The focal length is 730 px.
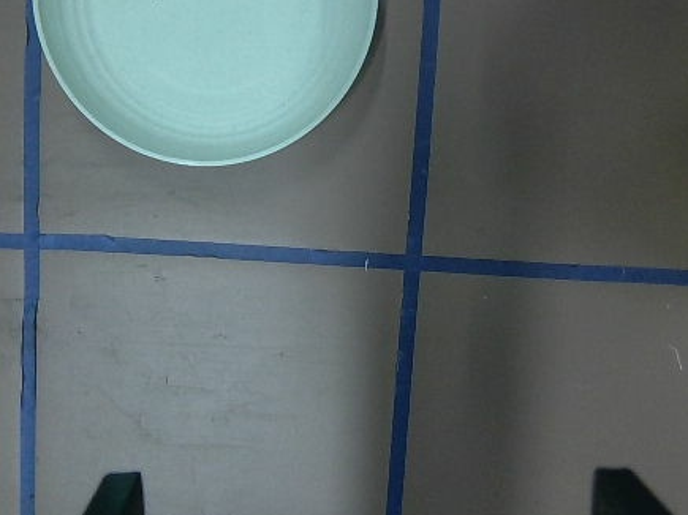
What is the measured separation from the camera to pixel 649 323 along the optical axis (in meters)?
0.469

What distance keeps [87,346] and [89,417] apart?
0.047 metres

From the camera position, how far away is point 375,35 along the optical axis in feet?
1.434

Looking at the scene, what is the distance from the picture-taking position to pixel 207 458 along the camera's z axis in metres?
0.478

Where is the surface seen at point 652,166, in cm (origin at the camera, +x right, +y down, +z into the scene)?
(18.8, -5.6, 45.3)

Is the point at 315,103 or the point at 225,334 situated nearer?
the point at 315,103

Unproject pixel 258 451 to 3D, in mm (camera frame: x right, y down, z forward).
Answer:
(-56, 125, 478)

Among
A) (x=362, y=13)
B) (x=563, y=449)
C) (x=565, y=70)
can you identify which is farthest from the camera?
(x=563, y=449)

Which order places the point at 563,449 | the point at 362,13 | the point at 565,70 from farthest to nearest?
1. the point at 563,449
2. the point at 565,70
3. the point at 362,13

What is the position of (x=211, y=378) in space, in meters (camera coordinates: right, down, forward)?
(-0.085, 0.077, 0.470)

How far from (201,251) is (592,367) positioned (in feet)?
0.842

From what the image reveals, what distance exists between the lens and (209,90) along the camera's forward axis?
1.436 ft

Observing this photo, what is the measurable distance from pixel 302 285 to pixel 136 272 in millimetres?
105

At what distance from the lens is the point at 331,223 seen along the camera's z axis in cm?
45.5

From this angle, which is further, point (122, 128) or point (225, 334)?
point (225, 334)

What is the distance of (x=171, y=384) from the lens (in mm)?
470

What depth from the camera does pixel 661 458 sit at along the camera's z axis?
0.484 metres

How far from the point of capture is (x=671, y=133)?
1.477ft

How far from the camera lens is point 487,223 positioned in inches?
18.00

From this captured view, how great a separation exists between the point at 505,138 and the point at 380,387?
0.175 m

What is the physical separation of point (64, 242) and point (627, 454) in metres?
0.383

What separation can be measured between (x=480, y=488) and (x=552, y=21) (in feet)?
0.975

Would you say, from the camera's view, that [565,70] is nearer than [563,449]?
Yes
